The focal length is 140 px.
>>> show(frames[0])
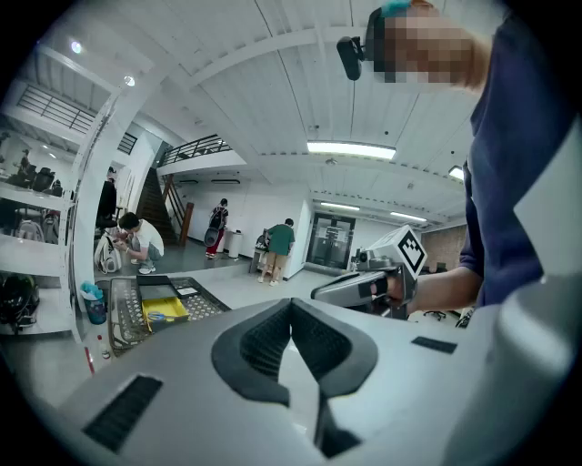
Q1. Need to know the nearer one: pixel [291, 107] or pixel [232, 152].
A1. Pixel [291, 107].

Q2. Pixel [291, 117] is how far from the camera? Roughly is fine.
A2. Roughly 1.7 m.

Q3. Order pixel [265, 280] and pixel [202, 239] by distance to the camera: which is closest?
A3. Pixel [265, 280].

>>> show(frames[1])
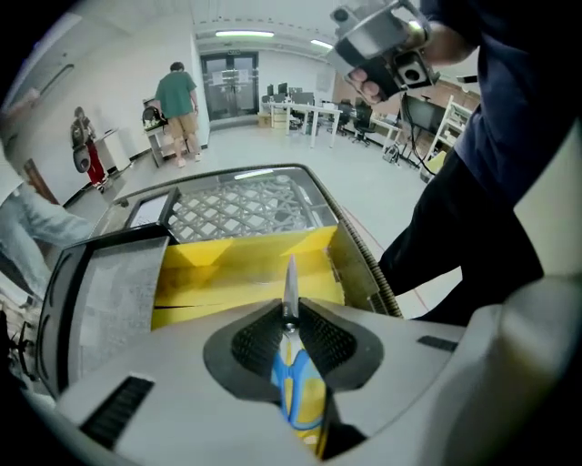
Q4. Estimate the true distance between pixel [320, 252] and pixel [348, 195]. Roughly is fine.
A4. Roughly 1.5 m.

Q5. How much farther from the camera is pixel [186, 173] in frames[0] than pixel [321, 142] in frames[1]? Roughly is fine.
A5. 1.4 m.

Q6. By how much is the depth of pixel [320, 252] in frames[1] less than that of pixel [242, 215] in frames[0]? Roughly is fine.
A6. 4.0 m.

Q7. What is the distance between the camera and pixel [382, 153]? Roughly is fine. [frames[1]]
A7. Roughly 2.8 m.

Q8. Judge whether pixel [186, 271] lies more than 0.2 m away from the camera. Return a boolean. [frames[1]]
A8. False

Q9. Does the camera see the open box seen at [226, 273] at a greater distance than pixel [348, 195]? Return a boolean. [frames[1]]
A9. False

